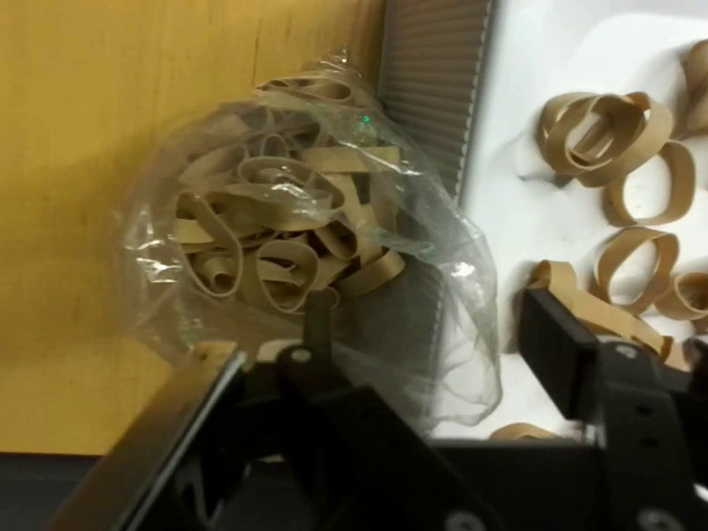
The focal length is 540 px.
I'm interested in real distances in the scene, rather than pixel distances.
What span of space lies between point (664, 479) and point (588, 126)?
213 mm

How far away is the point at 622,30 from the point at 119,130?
1.016 ft

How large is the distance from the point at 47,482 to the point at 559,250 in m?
0.44

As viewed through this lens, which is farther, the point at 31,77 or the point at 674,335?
the point at 31,77

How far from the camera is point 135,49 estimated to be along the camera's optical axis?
0.36 meters

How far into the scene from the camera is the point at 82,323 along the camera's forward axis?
0.41 meters

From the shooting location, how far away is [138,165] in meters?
0.38

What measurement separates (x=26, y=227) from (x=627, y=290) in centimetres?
39.2

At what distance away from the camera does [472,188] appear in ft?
0.85

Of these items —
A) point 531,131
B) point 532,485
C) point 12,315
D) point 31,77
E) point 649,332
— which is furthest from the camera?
point 12,315

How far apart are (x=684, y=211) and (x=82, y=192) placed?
373 millimetres

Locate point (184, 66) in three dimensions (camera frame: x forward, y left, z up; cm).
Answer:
(36.6, 11.6, 13.6)

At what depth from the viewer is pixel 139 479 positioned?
0.271ft

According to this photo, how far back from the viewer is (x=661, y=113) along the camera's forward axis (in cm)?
24.1

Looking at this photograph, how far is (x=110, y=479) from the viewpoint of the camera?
0.08 meters

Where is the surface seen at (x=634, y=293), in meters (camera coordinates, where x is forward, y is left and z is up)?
(0.297, -0.151, -0.015)

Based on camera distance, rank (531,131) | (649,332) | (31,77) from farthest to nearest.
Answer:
(31,77) → (649,332) → (531,131)

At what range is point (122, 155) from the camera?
37.6cm

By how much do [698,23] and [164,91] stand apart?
310 mm

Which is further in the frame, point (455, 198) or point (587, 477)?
point (455, 198)

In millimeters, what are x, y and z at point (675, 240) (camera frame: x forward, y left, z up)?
(281, -164, 13)

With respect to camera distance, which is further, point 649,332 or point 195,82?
point 195,82

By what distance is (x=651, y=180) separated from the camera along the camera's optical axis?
0.917ft
